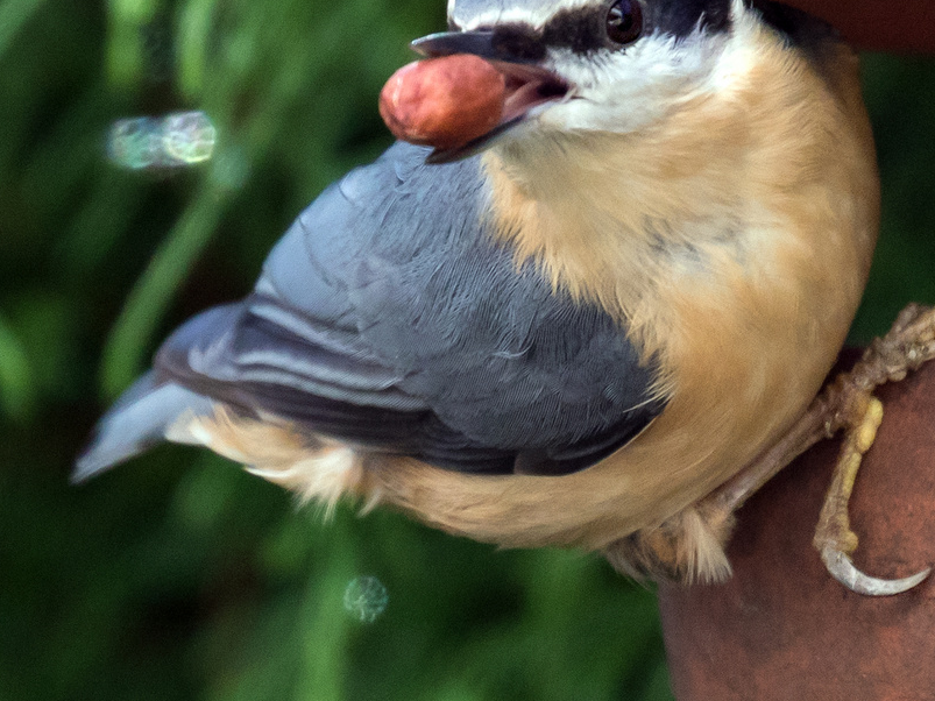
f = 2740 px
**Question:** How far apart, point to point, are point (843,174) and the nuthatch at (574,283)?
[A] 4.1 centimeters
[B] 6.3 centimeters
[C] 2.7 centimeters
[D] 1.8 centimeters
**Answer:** A

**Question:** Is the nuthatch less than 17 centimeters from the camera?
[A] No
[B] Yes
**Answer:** A

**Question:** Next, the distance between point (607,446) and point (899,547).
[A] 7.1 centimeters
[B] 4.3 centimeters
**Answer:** B

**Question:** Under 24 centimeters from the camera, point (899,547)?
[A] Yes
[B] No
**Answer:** B

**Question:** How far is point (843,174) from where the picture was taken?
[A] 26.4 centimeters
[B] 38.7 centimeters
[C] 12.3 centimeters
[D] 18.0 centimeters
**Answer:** B

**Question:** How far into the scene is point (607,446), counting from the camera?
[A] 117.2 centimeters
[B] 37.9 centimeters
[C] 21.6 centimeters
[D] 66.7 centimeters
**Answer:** B

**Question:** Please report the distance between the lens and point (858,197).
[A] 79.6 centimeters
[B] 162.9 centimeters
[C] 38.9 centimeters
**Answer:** C

